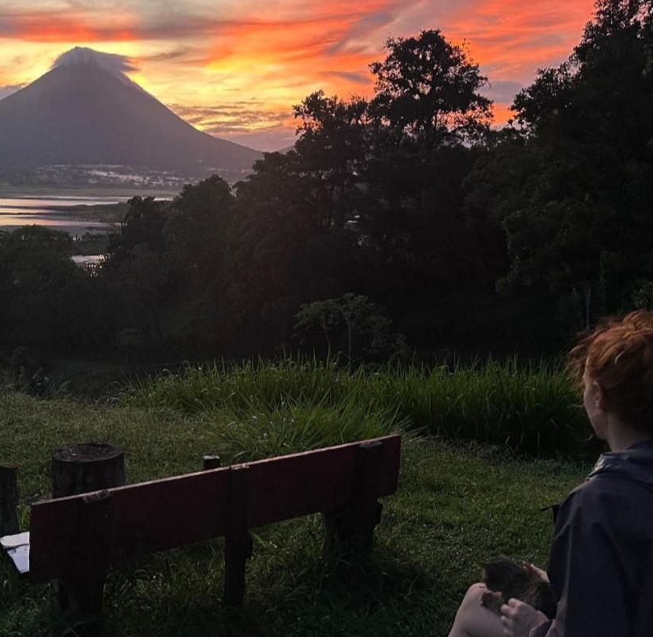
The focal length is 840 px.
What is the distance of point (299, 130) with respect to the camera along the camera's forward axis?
42687mm

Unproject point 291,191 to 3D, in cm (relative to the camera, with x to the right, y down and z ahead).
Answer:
(-175, -633, 4191)

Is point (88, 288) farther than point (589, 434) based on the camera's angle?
Yes

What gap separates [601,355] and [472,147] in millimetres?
42847

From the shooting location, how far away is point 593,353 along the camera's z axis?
170cm

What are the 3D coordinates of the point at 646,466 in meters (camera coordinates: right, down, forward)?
(0.59, 0.27, 1.53)

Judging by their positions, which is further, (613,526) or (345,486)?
(345,486)

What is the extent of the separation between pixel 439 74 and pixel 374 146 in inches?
195

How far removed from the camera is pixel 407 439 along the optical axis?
611 cm

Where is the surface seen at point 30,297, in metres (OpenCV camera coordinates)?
(-18.98, -1.38, 54.94)

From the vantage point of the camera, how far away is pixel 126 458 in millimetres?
5377

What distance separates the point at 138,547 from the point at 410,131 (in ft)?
140

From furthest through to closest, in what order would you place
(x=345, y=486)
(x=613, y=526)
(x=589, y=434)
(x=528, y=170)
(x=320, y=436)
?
1. (x=528, y=170)
2. (x=589, y=434)
3. (x=320, y=436)
4. (x=345, y=486)
5. (x=613, y=526)

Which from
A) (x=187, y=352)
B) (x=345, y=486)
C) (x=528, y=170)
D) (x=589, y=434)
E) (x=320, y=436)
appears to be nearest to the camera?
(x=345, y=486)

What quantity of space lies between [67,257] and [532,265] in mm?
43598

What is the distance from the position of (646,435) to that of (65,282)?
185ft

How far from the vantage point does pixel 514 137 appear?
31083 mm

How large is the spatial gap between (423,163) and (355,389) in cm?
3623

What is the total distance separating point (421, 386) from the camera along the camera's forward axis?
283 inches

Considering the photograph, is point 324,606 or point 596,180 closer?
point 324,606

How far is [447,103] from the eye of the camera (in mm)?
42325

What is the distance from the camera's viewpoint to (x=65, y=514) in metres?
2.46

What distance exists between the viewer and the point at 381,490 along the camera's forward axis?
10.4 ft
